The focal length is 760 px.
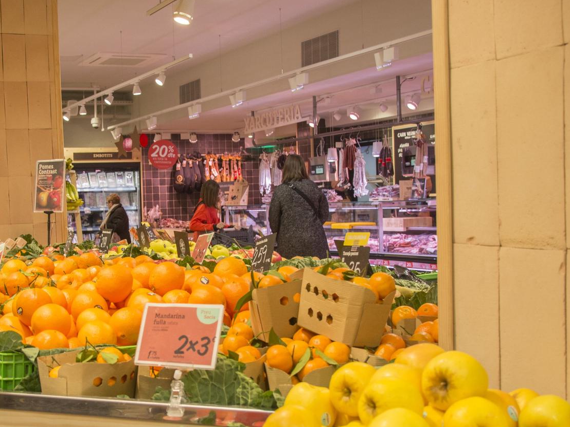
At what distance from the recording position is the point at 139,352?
1.77m

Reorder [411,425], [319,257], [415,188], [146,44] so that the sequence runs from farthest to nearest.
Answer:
1. [146,44]
2. [415,188]
3. [319,257]
4. [411,425]

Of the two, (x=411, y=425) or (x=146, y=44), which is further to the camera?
(x=146, y=44)

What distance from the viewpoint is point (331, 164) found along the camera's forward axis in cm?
1187

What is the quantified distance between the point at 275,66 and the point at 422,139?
348 centimetres

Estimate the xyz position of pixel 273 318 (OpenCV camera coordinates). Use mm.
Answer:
(-34, 308, 2225)

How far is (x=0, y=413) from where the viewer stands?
6.34ft

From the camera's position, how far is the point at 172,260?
155 inches

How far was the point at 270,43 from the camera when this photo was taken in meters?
11.7

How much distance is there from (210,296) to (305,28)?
29.3ft

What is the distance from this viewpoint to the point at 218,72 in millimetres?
12933

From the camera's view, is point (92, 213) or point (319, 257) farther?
point (92, 213)

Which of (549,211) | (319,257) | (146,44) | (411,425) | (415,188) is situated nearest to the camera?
(411,425)

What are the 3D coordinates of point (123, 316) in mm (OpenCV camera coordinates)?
(-494, 314, 2275)

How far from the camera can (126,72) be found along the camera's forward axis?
46.5ft

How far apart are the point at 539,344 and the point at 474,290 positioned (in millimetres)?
209

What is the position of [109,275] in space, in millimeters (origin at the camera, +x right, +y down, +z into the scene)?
(-604, 213, 2564)

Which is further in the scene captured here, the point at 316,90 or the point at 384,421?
the point at 316,90

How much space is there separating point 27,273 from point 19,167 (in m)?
3.11

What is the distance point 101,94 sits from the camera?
39.3 feet

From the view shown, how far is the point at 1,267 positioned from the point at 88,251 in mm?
504

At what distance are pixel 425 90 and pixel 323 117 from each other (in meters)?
4.66

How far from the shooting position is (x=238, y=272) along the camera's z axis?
2.95m
